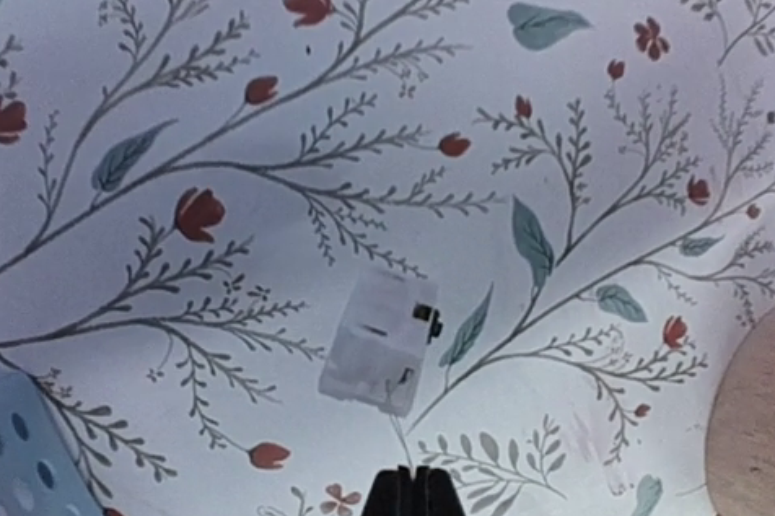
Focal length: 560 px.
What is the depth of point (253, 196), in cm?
15.8
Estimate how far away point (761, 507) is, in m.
0.149
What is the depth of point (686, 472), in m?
0.179
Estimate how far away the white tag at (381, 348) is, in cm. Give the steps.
Physical span: about 3.9 cm
Edge pixels: (362, 401), (407, 278)
Span in the image = sqrt((407 - 362)^2 + (401 - 278)^2) = 131 px
Distance = focal length * physical span / span in the image = 560 * 3.9 / 131 = 16.7 cm
